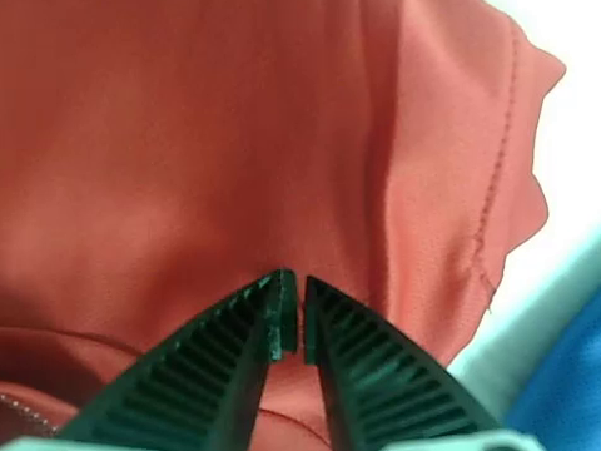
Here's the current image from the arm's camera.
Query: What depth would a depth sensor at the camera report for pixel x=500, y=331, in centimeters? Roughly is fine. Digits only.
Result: 16
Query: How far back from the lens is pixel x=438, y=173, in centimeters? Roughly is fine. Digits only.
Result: 14
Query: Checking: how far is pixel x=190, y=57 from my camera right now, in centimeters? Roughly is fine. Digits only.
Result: 14
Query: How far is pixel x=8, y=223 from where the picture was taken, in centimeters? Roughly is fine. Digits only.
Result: 14
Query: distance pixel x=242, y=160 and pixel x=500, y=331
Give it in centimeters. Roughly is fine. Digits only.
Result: 9
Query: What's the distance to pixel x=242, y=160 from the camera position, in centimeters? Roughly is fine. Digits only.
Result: 14
